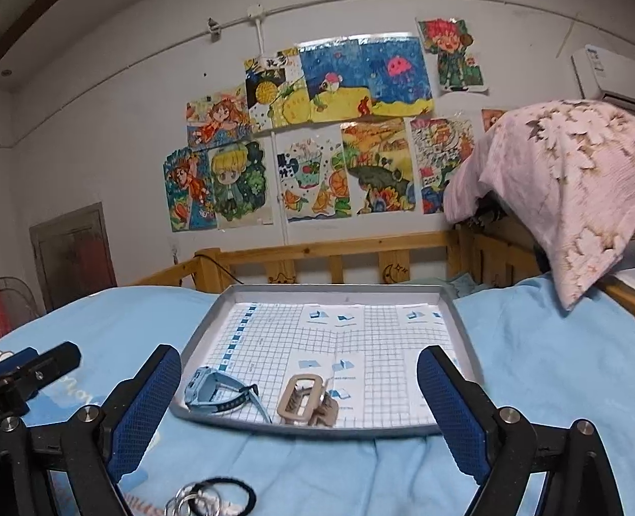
Q: How far back is point 83,139 relative to the bedsheet seen at 548,376, as seen by the camera? A rough figure will do. Don't use digits.
A: one hundred eight centimetres
Q: how far away is point 82,108 from the camera in this shot
A rough figure will do. Don't use digits.
A: one hundred thirty centimetres
Q: Is point 400,71 nearer to the camera than the tray seen at 464,352, or the other way round?
A: the tray seen at 464,352
